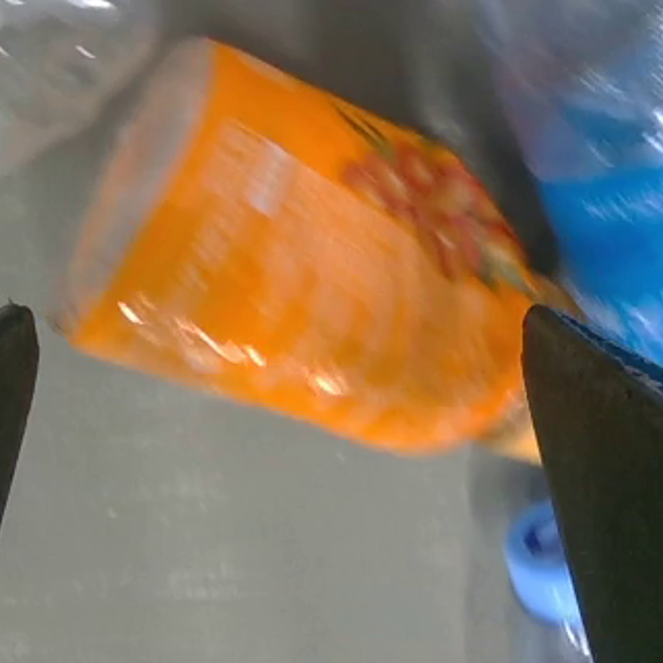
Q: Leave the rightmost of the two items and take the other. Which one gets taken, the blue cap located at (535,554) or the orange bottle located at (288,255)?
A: the orange bottle
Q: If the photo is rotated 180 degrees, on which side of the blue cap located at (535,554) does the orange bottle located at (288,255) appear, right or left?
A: right
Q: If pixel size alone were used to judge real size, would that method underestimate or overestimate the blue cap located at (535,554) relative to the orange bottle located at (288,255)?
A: underestimate
